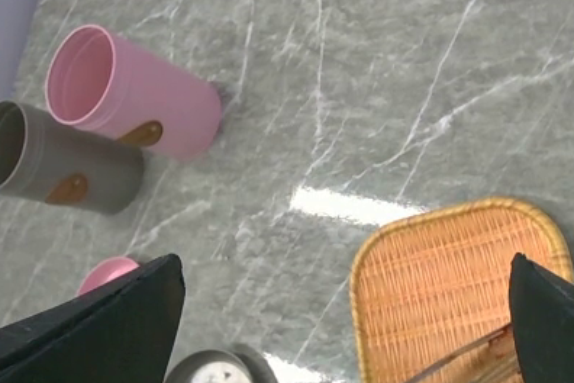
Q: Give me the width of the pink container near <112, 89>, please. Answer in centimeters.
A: about 9.8 centimetres
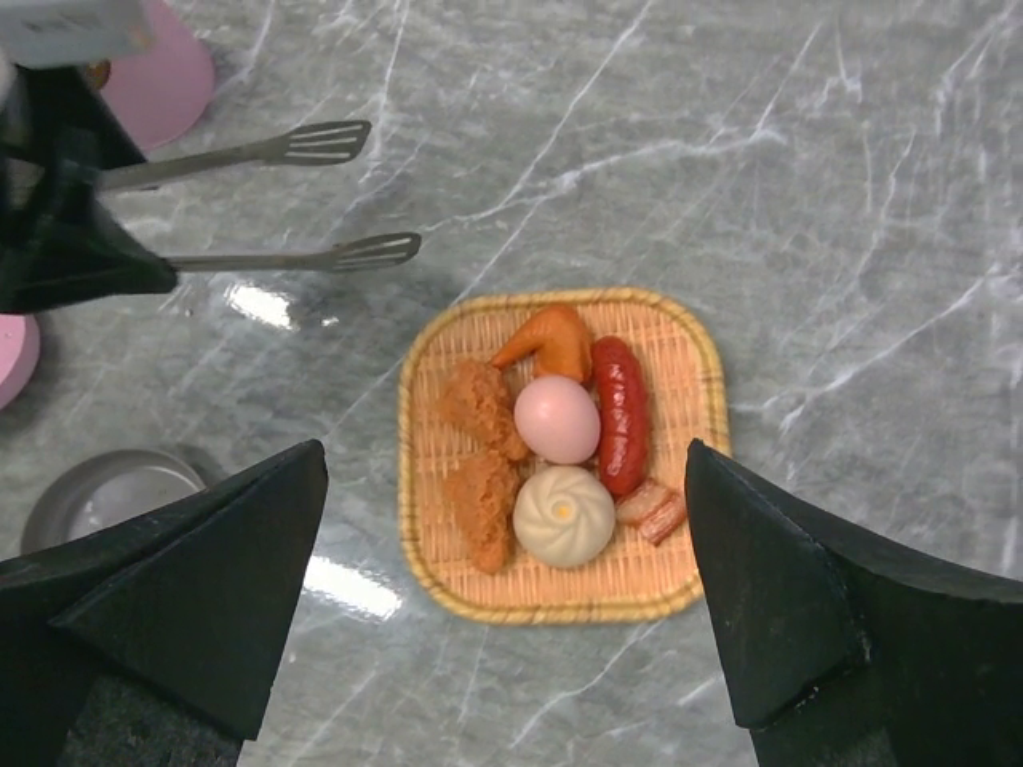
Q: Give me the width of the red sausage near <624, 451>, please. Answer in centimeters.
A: about 2.7 centimetres
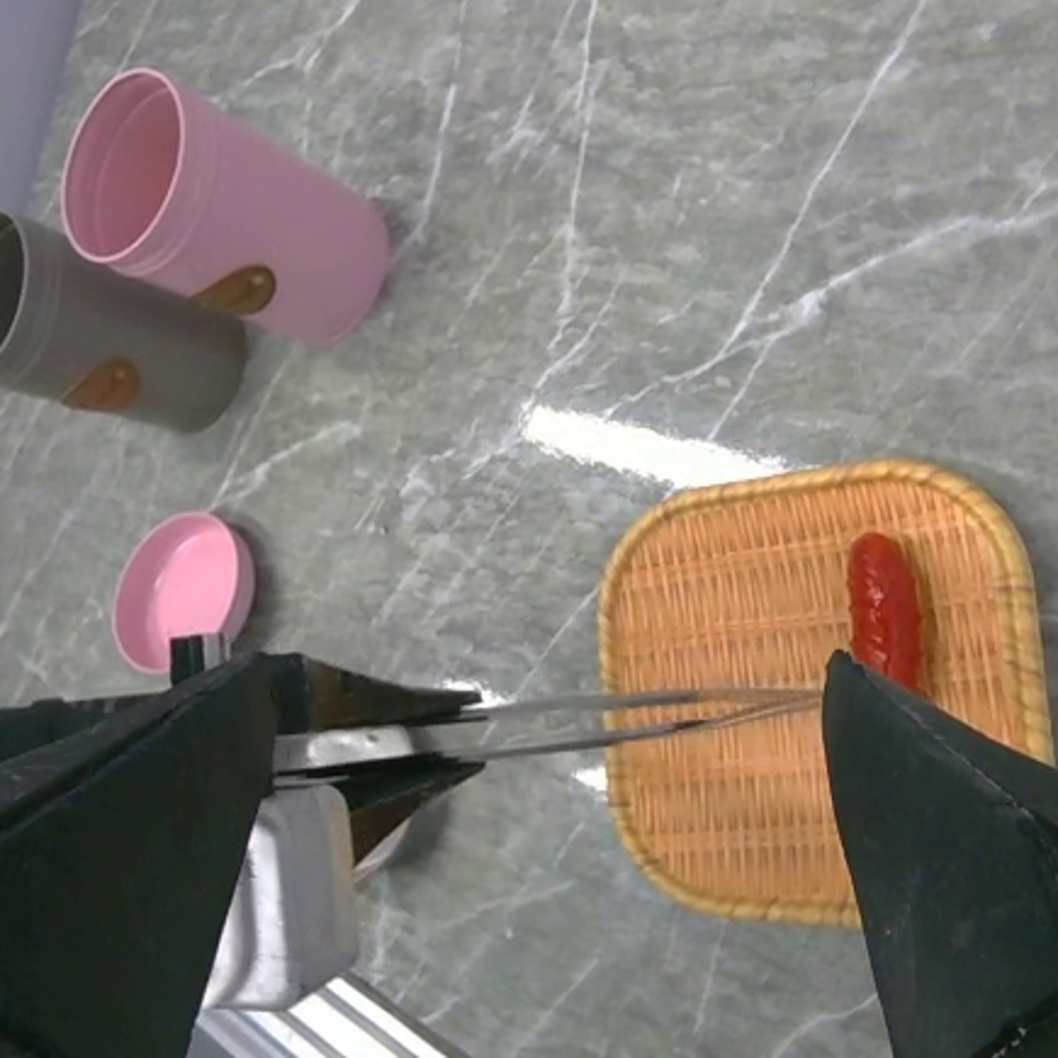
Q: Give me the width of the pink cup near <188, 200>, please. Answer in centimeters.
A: about 9.9 centimetres
